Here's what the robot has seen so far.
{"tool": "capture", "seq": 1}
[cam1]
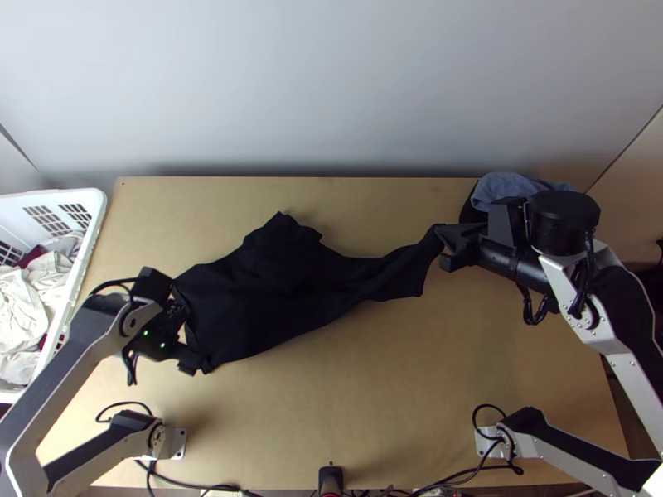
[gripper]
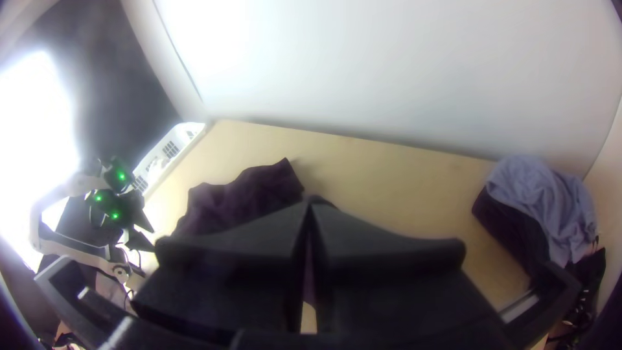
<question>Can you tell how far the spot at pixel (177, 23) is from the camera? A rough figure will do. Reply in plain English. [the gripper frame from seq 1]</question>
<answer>810 mm from the camera.</answer>
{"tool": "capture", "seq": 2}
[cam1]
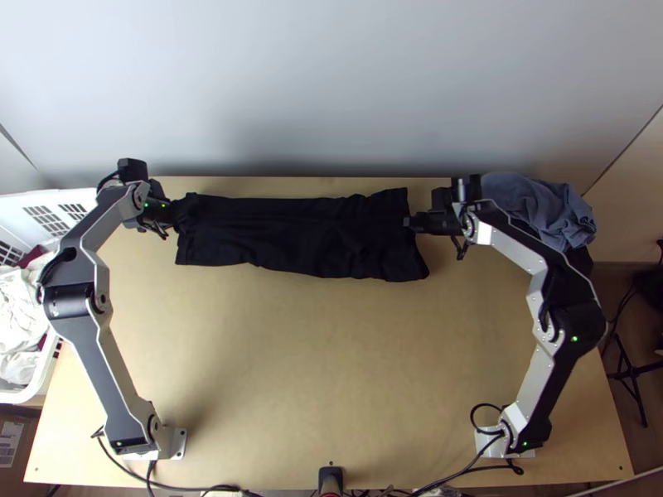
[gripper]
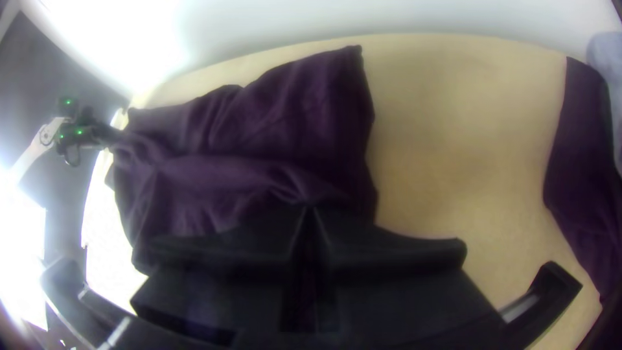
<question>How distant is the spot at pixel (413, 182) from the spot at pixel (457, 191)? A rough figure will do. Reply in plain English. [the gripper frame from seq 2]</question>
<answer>Roughly 31 mm in a straight line.</answer>
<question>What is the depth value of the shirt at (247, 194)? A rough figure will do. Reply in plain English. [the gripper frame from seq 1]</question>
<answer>505 mm.</answer>
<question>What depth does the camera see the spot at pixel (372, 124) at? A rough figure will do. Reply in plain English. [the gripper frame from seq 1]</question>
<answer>Its depth is about 685 mm.</answer>
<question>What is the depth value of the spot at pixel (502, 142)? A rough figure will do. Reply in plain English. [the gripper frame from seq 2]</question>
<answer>Estimated at 115 mm.</answer>
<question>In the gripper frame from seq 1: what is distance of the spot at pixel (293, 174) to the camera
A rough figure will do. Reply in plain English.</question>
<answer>It's 545 mm away.</answer>
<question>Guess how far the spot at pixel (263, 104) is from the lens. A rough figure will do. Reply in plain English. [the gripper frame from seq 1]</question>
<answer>910 mm or so.</answer>
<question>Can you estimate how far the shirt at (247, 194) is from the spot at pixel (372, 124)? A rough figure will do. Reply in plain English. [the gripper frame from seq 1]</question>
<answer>Roughly 432 mm in a straight line.</answer>
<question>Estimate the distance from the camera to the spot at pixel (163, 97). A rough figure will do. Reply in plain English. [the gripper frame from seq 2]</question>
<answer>385 mm or so.</answer>
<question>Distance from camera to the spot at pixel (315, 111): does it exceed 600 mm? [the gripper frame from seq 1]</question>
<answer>yes</answer>
